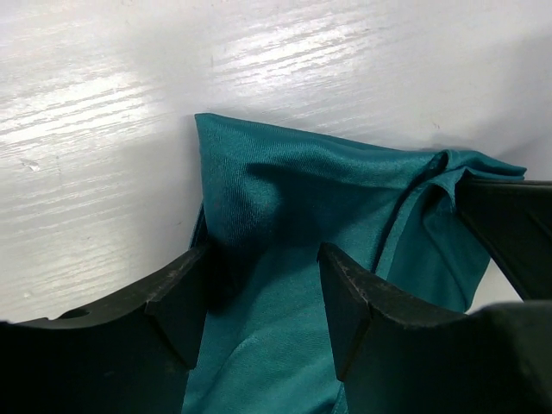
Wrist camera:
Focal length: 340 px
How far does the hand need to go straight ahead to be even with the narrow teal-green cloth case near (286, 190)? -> Around 1.4 cm forward.
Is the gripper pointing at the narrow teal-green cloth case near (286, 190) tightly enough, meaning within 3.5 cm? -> Yep.
